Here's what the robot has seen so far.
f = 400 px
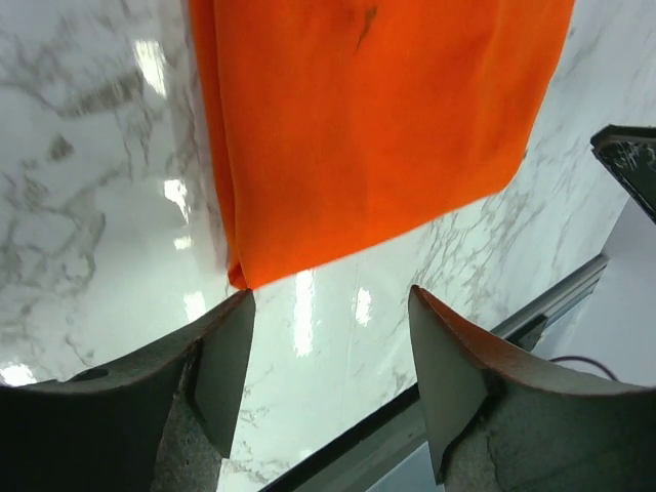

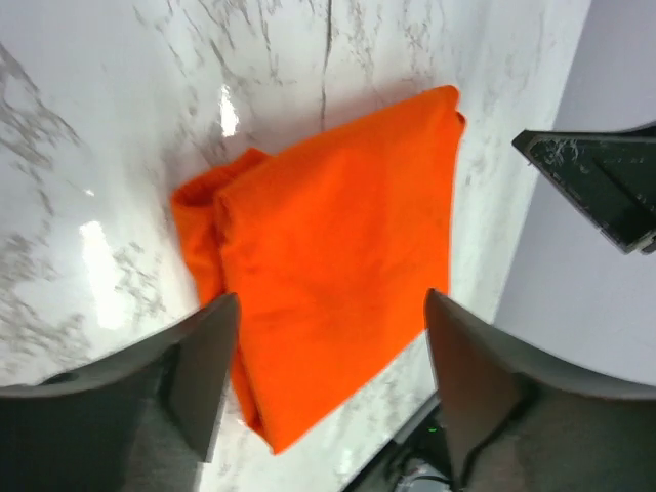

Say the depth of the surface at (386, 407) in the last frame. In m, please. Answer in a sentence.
As far as I can tell, the surface at (386, 407) in the last frame is 0.500 m from the camera.
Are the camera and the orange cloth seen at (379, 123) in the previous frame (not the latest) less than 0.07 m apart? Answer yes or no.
no
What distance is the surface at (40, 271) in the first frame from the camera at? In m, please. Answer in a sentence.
In camera coordinates, the surface at (40, 271) in the first frame has a depth of 0.135 m.
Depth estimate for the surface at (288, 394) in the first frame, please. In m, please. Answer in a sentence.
Seen from the camera, the surface at (288, 394) in the first frame lies at a depth of 0.267 m.
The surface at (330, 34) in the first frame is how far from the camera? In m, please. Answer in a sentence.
The surface at (330, 34) in the first frame is at a depth of 0.137 m.
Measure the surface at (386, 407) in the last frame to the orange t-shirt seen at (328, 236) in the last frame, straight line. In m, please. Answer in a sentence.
The surface at (386, 407) in the last frame and the orange t-shirt seen at (328, 236) in the last frame are 0.345 m apart.
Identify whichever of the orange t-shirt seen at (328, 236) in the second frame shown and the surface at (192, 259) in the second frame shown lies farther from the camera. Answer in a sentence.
Between the orange t-shirt seen at (328, 236) in the second frame shown and the surface at (192, 259) in the second frame shown, the one lying at greater depth is the orange t-shirt seen at (328, 236) in the second frame shown.
